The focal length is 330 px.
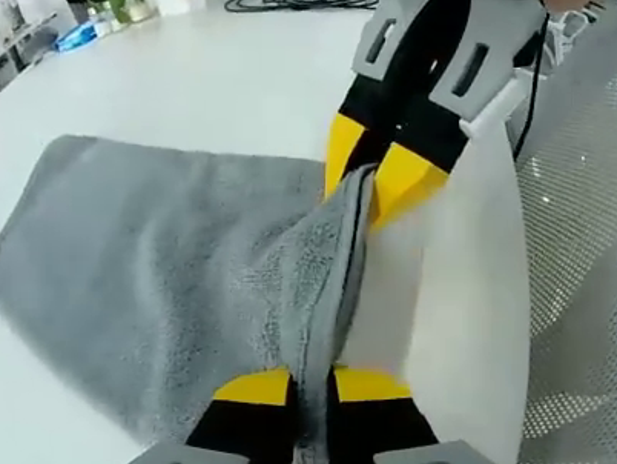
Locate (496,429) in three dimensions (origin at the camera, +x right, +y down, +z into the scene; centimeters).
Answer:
(9.8, 10.7, 12.9)

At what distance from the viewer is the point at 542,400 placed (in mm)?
132

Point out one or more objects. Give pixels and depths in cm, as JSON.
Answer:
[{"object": "round white table", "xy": [214, 77], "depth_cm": 34.4}, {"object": "grey towel", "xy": [152, 269], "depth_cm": 18.0}]

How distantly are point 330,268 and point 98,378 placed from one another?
5.99 inches

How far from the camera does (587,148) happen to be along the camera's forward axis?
16.0 cm

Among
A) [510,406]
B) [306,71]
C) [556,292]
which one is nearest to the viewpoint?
[510,406]

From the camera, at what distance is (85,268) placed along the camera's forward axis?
0.623 feet

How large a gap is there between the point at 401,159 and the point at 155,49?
19.67 inches

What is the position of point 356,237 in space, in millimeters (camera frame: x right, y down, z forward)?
(20, 2, 133)

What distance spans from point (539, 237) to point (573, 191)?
0.042 metres

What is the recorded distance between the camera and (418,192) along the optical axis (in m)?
0.128

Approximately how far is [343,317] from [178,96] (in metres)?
0.323

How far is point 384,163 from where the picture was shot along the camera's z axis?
0.437ft

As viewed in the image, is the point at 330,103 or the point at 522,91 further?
the point at 330,103

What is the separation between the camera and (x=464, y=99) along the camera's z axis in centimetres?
10.9

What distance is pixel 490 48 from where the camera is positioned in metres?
0.098

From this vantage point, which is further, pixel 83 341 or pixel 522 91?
pixel 83 341

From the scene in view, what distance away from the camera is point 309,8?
1.526ft
